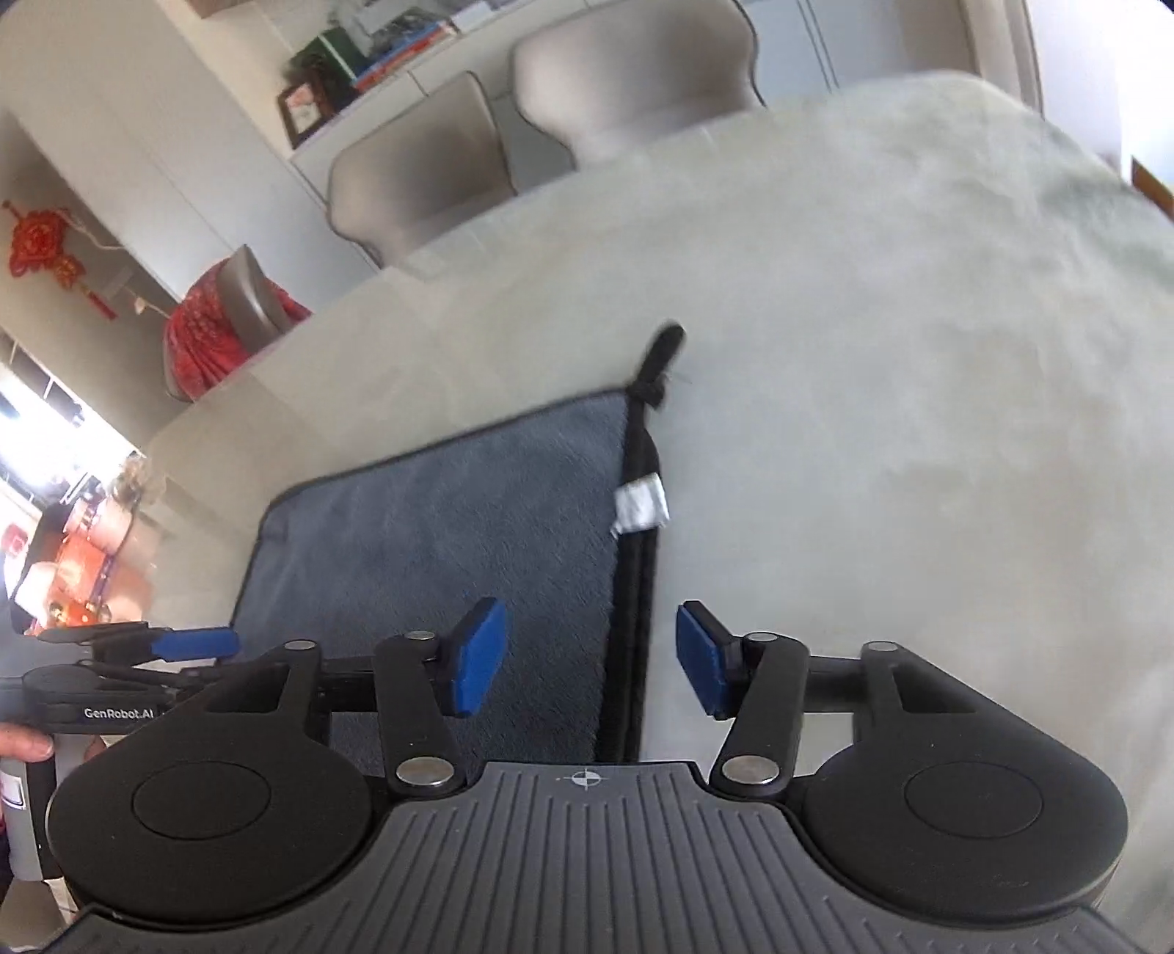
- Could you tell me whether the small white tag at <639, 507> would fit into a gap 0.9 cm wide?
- No.
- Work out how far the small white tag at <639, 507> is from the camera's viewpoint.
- About 8.0 in from the camera.
